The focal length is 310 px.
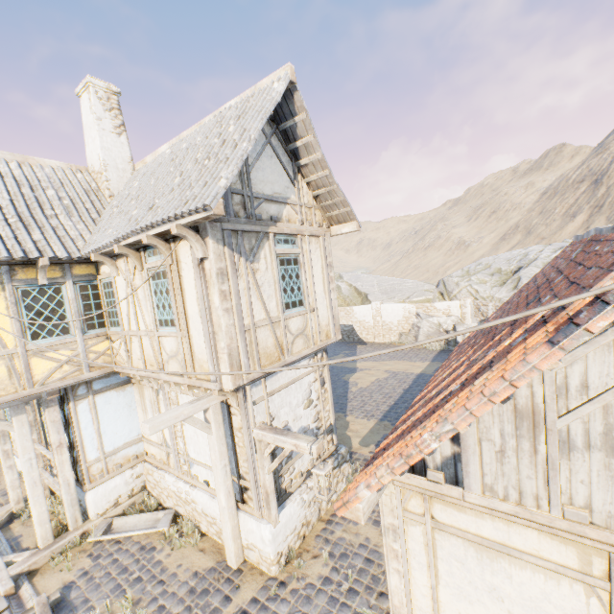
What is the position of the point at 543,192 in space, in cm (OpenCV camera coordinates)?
(5758, -2791, 7475)

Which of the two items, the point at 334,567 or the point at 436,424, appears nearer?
the point at 436,424

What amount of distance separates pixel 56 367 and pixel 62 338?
0.69 meters

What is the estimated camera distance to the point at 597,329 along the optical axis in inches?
83.8

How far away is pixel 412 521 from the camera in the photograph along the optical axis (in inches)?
167

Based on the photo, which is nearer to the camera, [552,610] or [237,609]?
[552,610]

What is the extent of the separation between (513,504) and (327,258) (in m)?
6.34

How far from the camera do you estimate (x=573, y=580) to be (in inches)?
128

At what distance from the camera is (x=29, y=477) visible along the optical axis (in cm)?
714

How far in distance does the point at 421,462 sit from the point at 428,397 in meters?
1.46

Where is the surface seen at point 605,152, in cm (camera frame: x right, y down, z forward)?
(5466, -2834, 5616)

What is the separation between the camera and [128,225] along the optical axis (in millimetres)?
6223

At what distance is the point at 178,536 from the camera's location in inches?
293

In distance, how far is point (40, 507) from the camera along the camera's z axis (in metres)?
7.28

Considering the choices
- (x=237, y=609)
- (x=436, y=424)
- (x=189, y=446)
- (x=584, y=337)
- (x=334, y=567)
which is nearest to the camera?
(x=584, y=337)

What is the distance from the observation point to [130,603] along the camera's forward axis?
585 cm

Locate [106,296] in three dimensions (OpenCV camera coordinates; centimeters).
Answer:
(-511, -26, 784)

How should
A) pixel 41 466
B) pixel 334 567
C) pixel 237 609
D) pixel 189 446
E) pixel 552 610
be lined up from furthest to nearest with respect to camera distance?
pixel 41 466 > pixel 189 446 > pixel 334 567 > pixel 237 609 > pixel 552 610

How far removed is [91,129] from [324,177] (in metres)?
7.38

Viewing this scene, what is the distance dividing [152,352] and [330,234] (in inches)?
216

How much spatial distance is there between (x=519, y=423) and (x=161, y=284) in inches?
246

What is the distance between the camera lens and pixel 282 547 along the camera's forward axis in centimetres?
636

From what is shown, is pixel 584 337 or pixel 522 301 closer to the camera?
pixel 584 337
